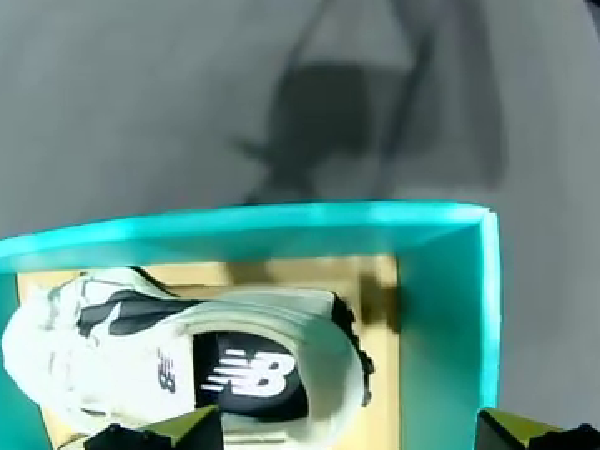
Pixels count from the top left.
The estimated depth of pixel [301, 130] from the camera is 10.6 inches.
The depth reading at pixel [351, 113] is 10.6 inches.
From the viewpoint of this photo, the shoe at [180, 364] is 6.4 inches away.
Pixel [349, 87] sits 10.7 inches from the camera.
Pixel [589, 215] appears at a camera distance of 10.1 inches.
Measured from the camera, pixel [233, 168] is 10.6 inches away.
